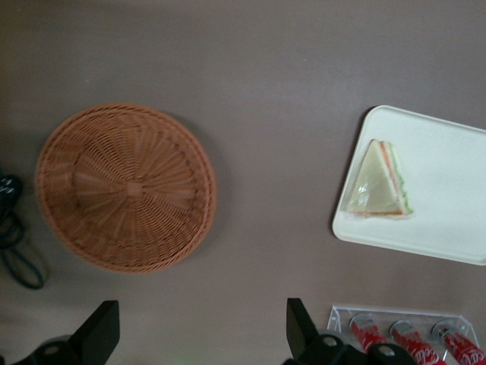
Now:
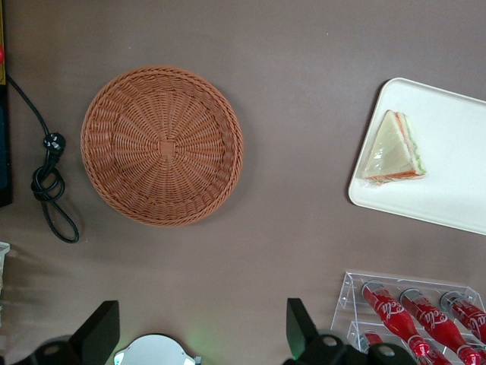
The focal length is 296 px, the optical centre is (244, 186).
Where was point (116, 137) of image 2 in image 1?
[77, 178]
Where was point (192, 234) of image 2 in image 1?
[167, 275]
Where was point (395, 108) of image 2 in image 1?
[380, 136]
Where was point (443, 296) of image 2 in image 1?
[435, 326]
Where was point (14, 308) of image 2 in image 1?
out of view
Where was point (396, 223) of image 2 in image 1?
[383, 255]
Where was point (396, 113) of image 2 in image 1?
[381, 143]
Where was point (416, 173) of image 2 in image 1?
[403, 213]
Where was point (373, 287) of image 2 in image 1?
[360, 322]
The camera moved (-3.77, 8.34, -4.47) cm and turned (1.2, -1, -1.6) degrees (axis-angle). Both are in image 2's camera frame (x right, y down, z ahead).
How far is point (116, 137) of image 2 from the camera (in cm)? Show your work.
In image 1: (77, 178)
Lens distortion: small
With the camera's turn undone = (77, 178) rotated by (-1.2, 1, 1.6) degrees = (84, 180)
Shift in y = 180 − 137 = 43 px
Pixels from centre = 180 − 186 = -6 px
Depth = (focal length × move down − pixels from centre × move ahead) ÷ shift = (296 × 8.34 − (-6) × (-4.47)) ÷ 43 = (2468.64 − 26.82) ÷ 43 = 2441.82 ÷ 43 = 56.8 cm
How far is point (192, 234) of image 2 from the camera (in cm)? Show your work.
In image 1: (167, 275)
Lens distortion: small
With the camera's turn undone = (167, 275) rotated by (-1.2, 1, 1.6) degrees = (169, 279)
Shift in y = 279 − 234 = 45 px
Pixels from centre = 279 − 186 = 93 px
Depth = (focal length × move down − pixels from centre × move ahead) ÷ shift = (296 × 8.34 − 93 × (-4.47)) ÷ 45 = (2468.64 − (-415.71)) ÷ 45 = 2884.35 ÷ 45 = 64.1 cm
